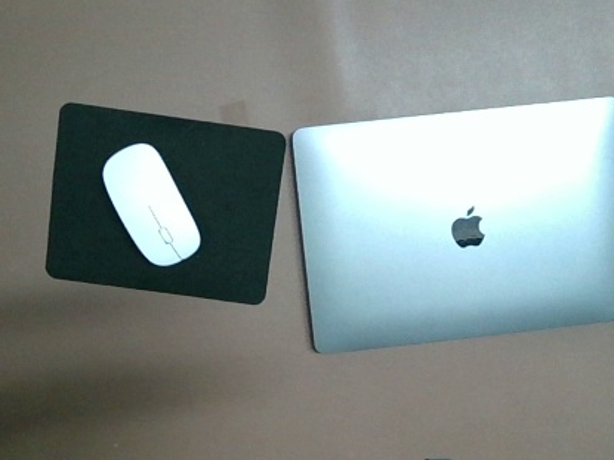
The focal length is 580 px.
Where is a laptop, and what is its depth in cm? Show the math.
Position in the image: (469, 222)
Edges: (454, 112), (476, 334)
Span in the image = sqrt((476 - 454)^2 + (334 - 112)^2) = 223 px
Real span: about 20.9 cm
Distance from the camera = focal length * real span / span in the image = 580 * 20.9 / 223 = 54.4 cm
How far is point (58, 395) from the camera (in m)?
0.549
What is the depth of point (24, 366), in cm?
54.5
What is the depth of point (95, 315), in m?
0.540
